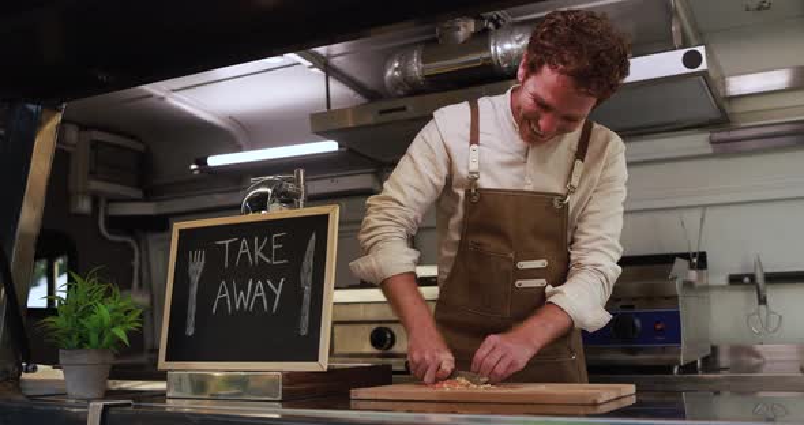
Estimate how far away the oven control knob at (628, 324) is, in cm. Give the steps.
Edge pixels: (611, 326), (641, 326)
Actual size ≈ 9.9 cm
Size in the image = 641 − 611 = 30 px
Focal length ≈ 790 px
Distance from the camera = focal length × actual size / size in the image = 790 × 9.9 / 30 = 260.7 cm
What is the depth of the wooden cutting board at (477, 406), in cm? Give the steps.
Edge pixels: (349, 408), (635, 402)
Actual size ≈ 38.7 cm
Size in the image = √((635 − 349)² + (408 − 402)²) = 286 px
Distance from the camera = focal length × actual size / size in the image = 790 × 38.7 / 286 = 106.9 cm
